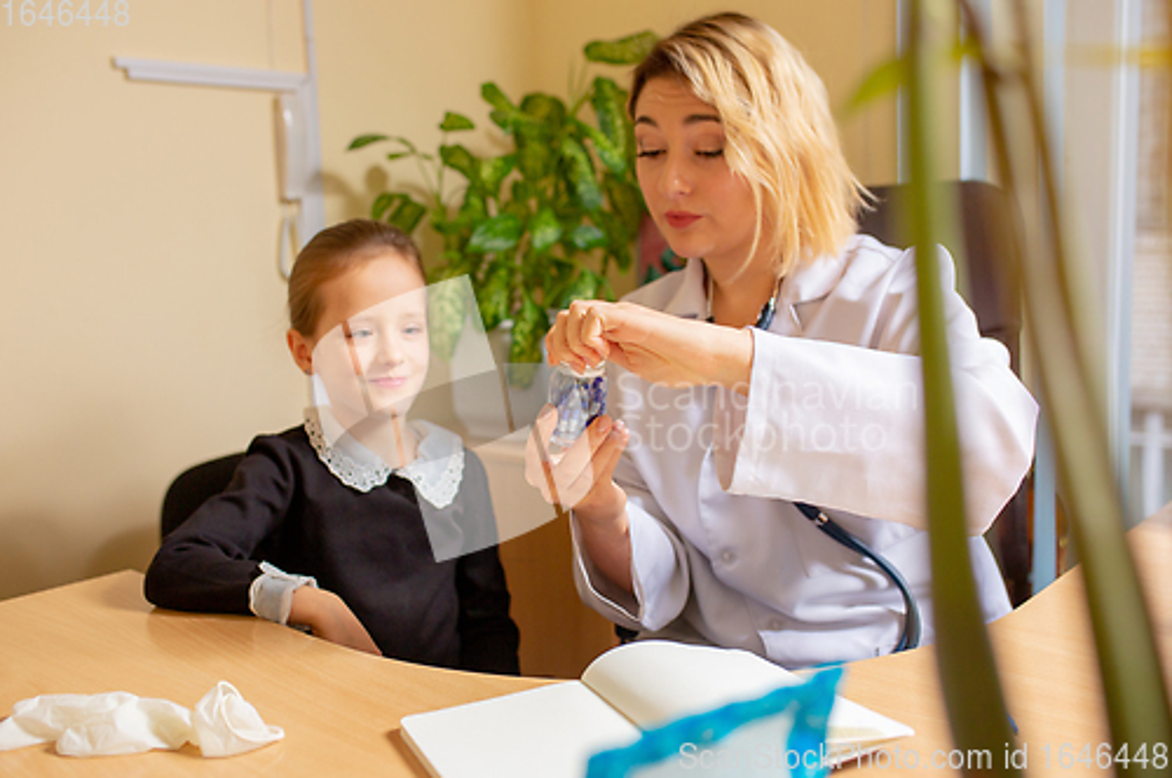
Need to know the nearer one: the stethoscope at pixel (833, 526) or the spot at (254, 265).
Pretty sure it's the stethoscope at pixel (833, 526).
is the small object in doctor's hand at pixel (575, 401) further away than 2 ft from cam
Yes
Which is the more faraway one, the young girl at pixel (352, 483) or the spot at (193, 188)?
It's the spot at (193, 188).
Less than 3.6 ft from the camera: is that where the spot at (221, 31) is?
No
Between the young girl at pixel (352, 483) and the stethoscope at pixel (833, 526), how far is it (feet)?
They're about 1.8 ft apart.
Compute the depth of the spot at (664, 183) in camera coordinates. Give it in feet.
Estimated at 5.0 ft.
